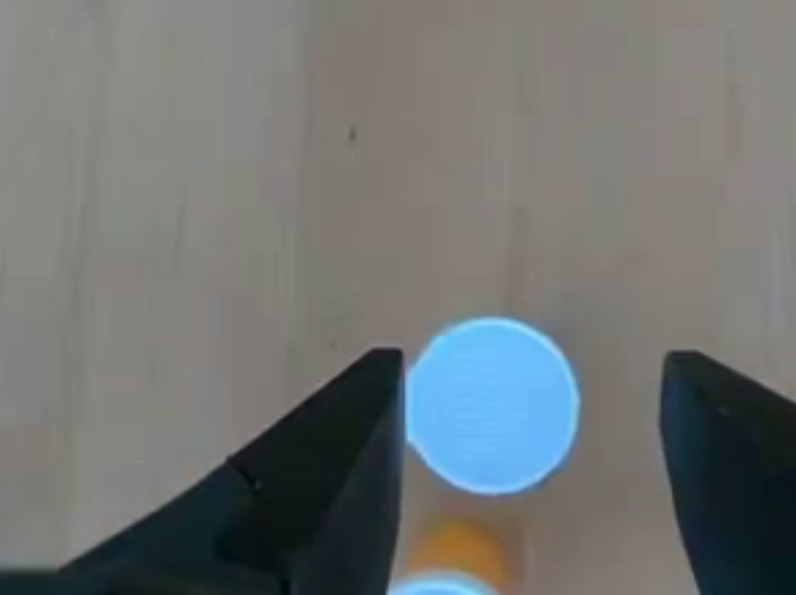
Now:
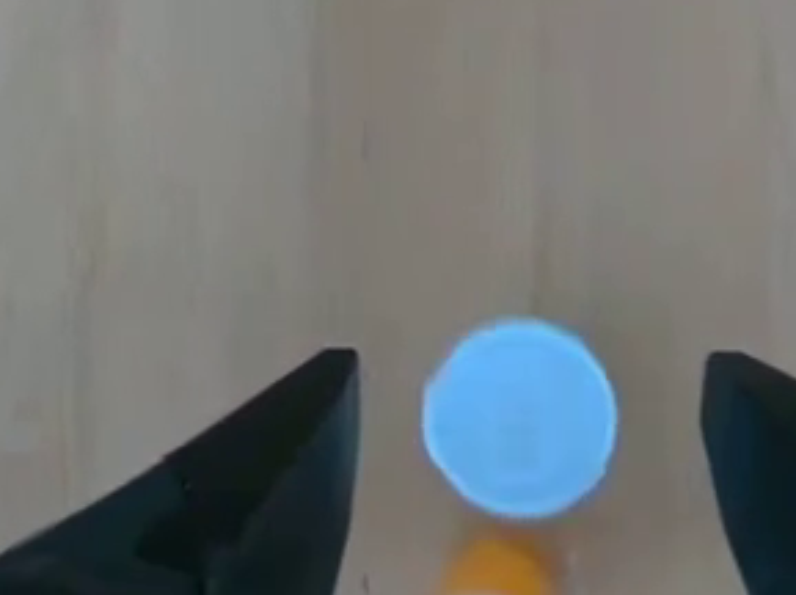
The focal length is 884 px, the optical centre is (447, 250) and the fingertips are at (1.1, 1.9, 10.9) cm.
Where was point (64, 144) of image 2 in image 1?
[59, 132]
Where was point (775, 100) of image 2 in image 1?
[737, 116]
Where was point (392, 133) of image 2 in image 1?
[379, 135]
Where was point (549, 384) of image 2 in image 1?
[517, 375]
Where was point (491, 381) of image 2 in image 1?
[465, 371]
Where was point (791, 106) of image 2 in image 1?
[752, 122]
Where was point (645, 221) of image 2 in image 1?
[612, 228]
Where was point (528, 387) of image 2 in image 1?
[498, 378]
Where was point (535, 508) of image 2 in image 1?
[497, 487]
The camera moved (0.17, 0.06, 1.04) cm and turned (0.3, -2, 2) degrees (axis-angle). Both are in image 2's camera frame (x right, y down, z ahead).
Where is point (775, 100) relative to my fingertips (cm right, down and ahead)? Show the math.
Match in image 1: (737, 116)
Lens distortion: small
With the camera's turn undone = (737, 116) rotated by (-0.3, 2, -2) degrees = (766, 108)
Disparity in x = 766 - 775 = -9 px, too small to triangulate
Estimated depth ≈ 17.8 cm
Right of the camera = (x - centre x) * depth / focal length = (775 - 447) * 17.8 / 884 = 6.6 cm
Down from the camera = (y - centre y) * depth / focal length = (100 - 250) * 17.8 / 884 = -3.0 cm
Offset = (right, down, depth) - fingertips = (6.6, -3.0, 17.8) - (1.1, 1.9, 10.9) = (5.5, -4.9, 6.9) cm
Between the fingers? no
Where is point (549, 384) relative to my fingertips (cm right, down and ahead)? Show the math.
Match in image 1: (517, 375)
Lens distortion: small
With the camera's turn undone = (517, 375) rotated by (-0.3, 2, -2) degrees = (553, 377)
Disparity in y = 377 - 384 = -7 px, too small to triangulate
Estimated depth ≈ 11.7 cm
Right of the camera = (x - centre x) * depth / focal length = (549 - 447) * 11.7 / 884 = 1.3 cm
Down from the camera = (y - centre y) * depth / focal length = (384 - 250) * 11.7 / 884 = 1.8 cm
Offset = (right, down, depth) - fingertips = (1.3, 1.8, 11.7) - (1.1, 1.9, 10.9) = (0.2, -0.1, 0.8) cm
Between the fingers? maybe
